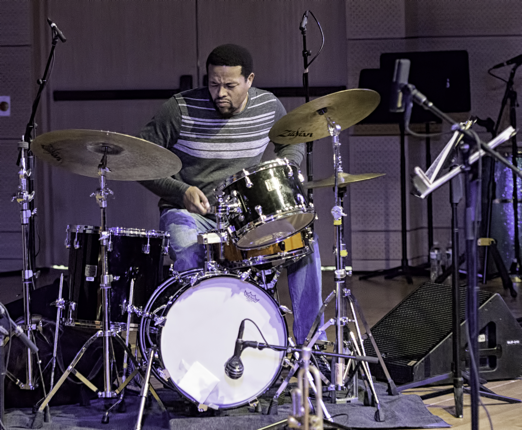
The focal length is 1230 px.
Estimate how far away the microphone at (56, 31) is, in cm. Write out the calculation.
Opposite edges: (49, 18), (55, 44)
Actual size across the view ≈ 15.8 cm
Size in pixels = sqrt((55 - 49)^2 + (44 - 18)^2) = 27 px
Distance from the camera = focal length * actual size / size in pixels = 1230 * 15.8 / 27 = 719.8 cm
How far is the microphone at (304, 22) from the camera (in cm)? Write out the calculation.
Opposite edges: (306, 10), (303, 30)
Actual size across the view ≈ 11.6 cm
Size in pixels = sqrt((306 - 303)^2 + (30 - 10)^2) = 20 px
Distance from the camera = focal length * actual size / size in pixels = 1230 * 11.6 / 20 = 713.4 cm
